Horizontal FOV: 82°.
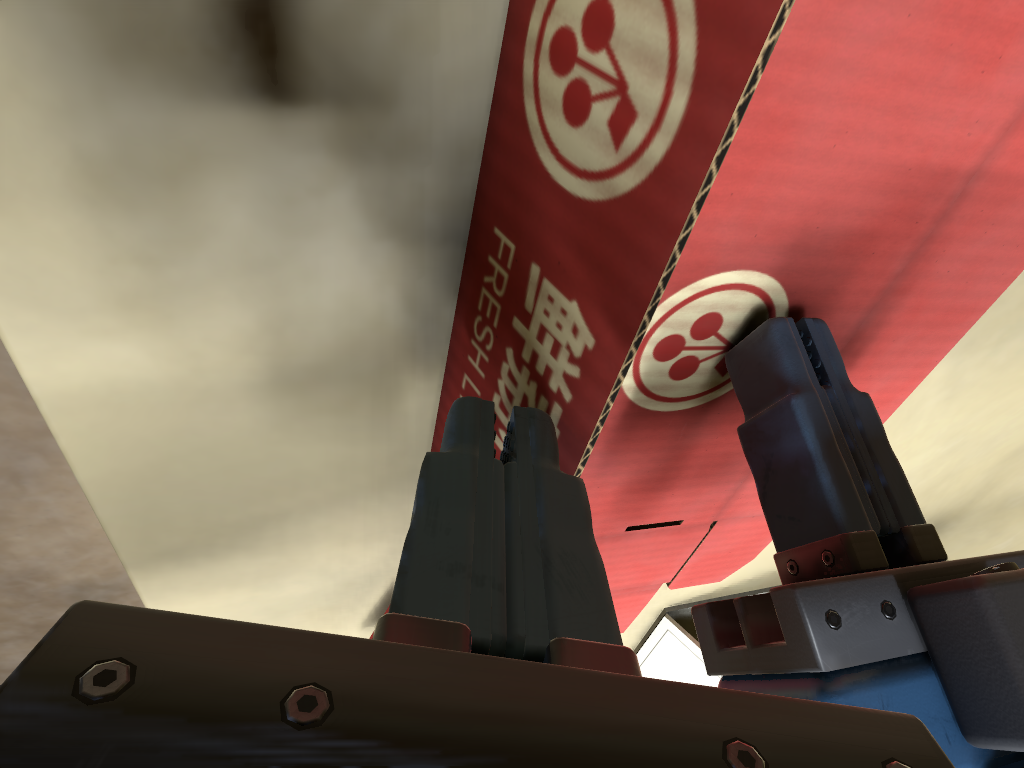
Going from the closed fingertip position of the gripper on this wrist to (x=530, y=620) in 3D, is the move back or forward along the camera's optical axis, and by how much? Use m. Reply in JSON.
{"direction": "back", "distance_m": 0.069}

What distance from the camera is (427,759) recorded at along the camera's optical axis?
0.052m

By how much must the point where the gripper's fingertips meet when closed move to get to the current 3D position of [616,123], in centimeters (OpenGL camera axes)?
(2.4, 6.5, 4.5)

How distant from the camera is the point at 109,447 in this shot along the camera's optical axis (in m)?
0.183

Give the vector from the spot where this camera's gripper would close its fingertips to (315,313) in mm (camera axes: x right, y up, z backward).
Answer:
(-51, 37, -15)

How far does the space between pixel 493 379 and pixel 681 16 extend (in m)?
0.100

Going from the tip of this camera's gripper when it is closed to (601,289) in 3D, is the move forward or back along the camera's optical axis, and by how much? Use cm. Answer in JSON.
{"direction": "back", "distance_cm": 3.0}

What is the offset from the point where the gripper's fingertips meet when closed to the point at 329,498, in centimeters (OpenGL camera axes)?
(-6.6, -2.7, -7.5)

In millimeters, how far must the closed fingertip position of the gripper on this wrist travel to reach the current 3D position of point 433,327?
49

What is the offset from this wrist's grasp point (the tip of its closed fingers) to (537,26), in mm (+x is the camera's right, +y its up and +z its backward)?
(10, 89, 34)

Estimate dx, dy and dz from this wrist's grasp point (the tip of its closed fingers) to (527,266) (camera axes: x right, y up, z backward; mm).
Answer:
(9, 45, 11)

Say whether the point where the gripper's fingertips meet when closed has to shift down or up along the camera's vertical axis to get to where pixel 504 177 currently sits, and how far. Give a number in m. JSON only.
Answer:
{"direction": "up", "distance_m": 0.066}

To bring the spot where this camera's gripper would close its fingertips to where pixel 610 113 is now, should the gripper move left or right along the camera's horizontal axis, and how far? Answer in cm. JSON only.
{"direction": "right", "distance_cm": 2.3}

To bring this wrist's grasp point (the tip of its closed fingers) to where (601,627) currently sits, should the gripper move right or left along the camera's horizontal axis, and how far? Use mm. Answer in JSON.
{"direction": "right", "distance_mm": 18}

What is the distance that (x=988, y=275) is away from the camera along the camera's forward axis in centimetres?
23.1

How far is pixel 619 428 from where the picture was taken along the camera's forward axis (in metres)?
0.239

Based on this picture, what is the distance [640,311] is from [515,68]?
0.061 metres

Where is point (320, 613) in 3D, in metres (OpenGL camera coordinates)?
(-0.094, -0.112, -0.288)

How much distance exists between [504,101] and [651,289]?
0.192 ft

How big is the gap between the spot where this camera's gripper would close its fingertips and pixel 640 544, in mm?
195
